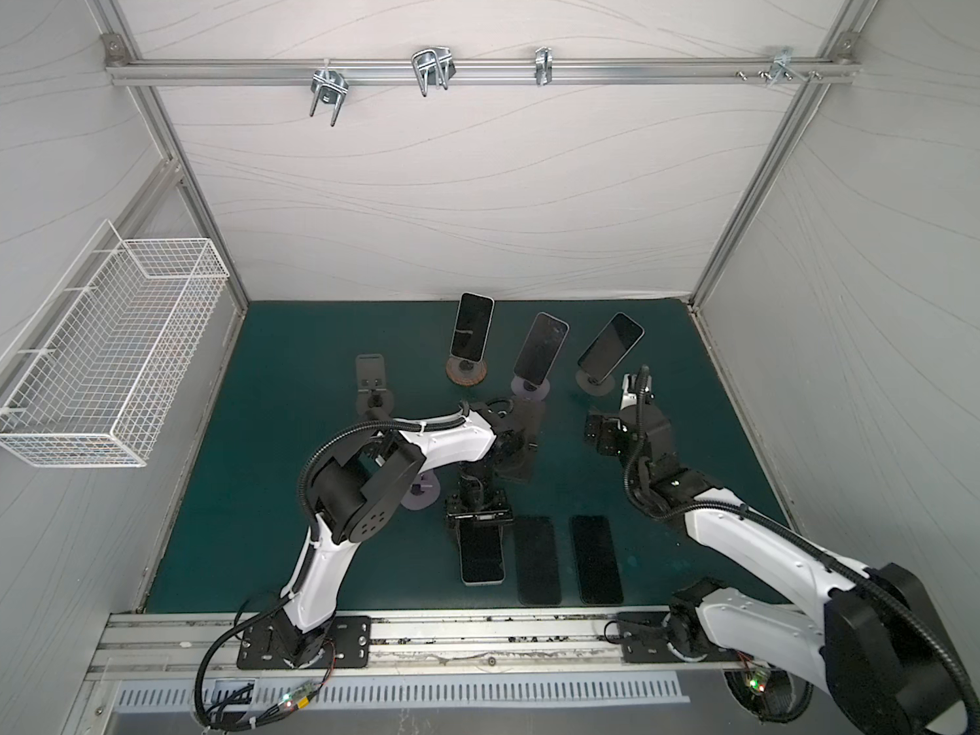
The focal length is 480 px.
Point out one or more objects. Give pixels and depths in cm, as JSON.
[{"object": "phone on wooden stand", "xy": [477, 310], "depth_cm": 102.1}, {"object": "phone on black folding stand", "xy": [598, 575], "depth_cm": 81.6}, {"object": "aluminium base rail", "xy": [136, 645], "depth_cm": 76.3}, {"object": "white slotted cable duct", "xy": [466, 690], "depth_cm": 71.4}, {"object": "white wire basket", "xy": [93, 371], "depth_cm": 70.1}, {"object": "wooden round stand", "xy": [464, 374], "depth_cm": 110.1}]
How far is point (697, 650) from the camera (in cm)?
67.9
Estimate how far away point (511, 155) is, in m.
0.964
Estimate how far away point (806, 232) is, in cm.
91.3
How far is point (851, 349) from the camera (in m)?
0.806
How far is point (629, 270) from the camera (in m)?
1.200
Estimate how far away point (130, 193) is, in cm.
85.4
